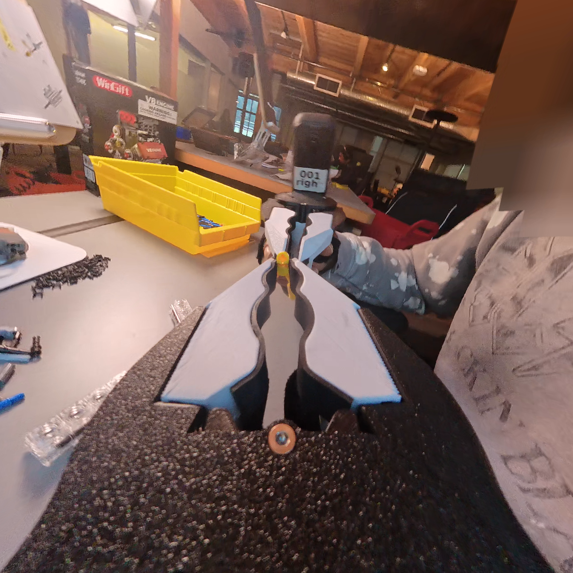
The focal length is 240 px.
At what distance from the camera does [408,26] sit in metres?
2.878

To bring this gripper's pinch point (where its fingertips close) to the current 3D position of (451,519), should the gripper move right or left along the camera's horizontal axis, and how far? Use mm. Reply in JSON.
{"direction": "right", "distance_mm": 28}

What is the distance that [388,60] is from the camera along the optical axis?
4795 millimetres

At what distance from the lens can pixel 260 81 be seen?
92.8 cm

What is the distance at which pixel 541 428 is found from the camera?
16.5cm

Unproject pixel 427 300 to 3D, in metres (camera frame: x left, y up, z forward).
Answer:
(-0.246, -0.025, 0.418)

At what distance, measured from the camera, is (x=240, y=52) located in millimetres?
4774

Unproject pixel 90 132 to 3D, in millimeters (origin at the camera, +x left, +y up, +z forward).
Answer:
(420, 330, 515)

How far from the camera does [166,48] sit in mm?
3276

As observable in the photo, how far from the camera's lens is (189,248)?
45.3 cm

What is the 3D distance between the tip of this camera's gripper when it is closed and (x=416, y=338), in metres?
0.441

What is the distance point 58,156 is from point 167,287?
2237 millimetres

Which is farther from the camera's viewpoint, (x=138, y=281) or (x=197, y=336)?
(x=138, y=281)

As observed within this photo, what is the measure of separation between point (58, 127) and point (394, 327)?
1.904 feet

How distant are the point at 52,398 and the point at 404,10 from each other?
451.3 cm

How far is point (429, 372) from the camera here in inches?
2.80

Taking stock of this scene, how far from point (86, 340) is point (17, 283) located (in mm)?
132

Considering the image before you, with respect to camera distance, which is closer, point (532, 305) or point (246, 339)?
point (246, 339)

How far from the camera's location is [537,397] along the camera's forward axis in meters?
0.174

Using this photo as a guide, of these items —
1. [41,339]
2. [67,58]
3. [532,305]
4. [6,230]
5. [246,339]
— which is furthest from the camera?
[67,58]

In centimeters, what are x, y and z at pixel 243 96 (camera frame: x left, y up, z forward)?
(89.6, 391.9, 495.9)

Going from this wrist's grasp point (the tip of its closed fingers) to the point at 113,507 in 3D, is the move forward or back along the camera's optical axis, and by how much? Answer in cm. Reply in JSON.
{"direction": "back", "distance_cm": 11.0}

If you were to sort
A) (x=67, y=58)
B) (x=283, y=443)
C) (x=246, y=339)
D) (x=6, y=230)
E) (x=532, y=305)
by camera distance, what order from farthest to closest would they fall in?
1. (x=67, y=58)
2. (x=6, y=230)
3. (x=532, y=305)
4. (x=246, y=339)
5. (x=283, y=443)

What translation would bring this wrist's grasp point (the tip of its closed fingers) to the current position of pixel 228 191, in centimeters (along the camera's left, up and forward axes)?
(14.5, 22.2, 44.8)

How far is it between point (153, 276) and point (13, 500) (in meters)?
0.270

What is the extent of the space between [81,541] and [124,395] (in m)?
0.030
